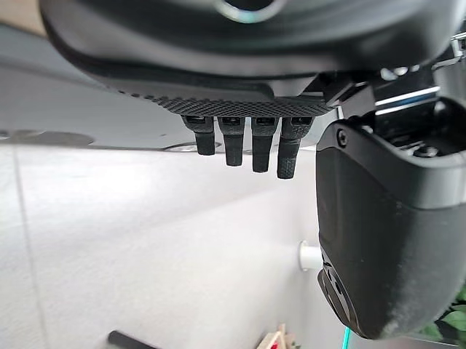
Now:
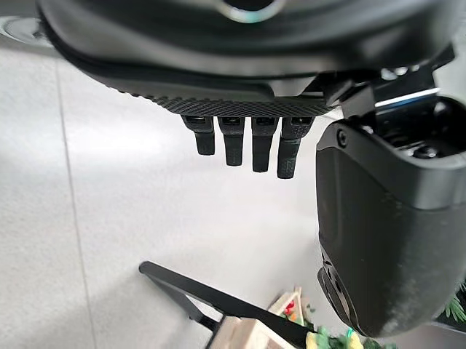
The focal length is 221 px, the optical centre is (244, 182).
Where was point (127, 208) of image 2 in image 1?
[92, 278]
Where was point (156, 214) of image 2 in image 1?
[124, 278]
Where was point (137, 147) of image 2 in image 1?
[103, 216]
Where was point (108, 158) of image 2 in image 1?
[73, 232]
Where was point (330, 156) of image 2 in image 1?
on the gripper
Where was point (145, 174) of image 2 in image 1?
[112, 240]
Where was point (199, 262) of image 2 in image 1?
[172, 320]
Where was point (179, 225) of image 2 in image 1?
[149, 284]
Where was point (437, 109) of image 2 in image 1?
on the gripper
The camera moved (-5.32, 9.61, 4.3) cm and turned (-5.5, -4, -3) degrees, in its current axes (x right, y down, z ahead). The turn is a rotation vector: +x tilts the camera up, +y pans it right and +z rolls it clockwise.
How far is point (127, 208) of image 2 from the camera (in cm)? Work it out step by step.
Same point in image 1: (92, 278)
Lens distortion: small
Corrected for the turn = (92, 278) rotated by (5.5, 4, 3) degrees = (114, 243)
Shift in y = 243 - 208 = 35 px
Pixels from centre = 243 - 182 = 61 px
Depth = (focal length * move down - pixels from centre * move ahead) / shift = (221 * 9.61 - 61 * 4.3) / 35 = (2123.81 - 262.3) / 35 = 1861.51 / 35 = 53.2 cm
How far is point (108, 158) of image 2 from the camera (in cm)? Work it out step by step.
Same point in image 1: (73, 232)
Lens distortion: small
Corrected for the turn = (73, 232) rotated by (5.5, 4, 3) degrees = (97, 200)
Shift in y = 200 - 158 = 42 px
Pixels from centre = 200 - 182 = 18 px
Depth = (focal length * move down - pixels from centre * move ahead) / shift = (221 * 9.61 - 18 * 4.3) / 42 = (2123.81 - 77.4) / 42 = 2046.41 / 42 = 48.7 cm
